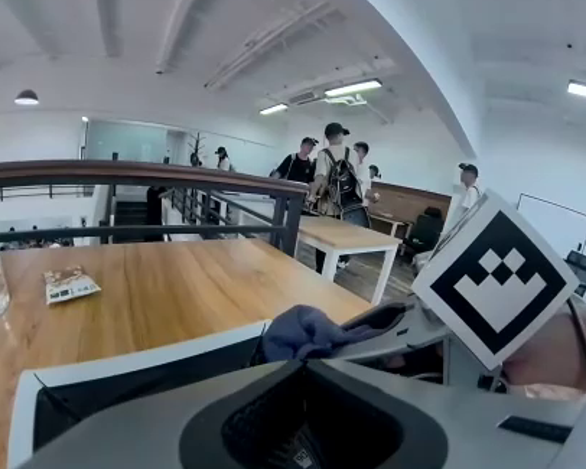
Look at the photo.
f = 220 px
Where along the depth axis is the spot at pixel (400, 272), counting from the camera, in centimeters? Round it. The spot at pixel (400, 272) sits about 318 cm away.
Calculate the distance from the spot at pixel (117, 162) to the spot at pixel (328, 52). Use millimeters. It comes to 3941 mm.
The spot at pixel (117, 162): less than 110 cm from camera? Yes.
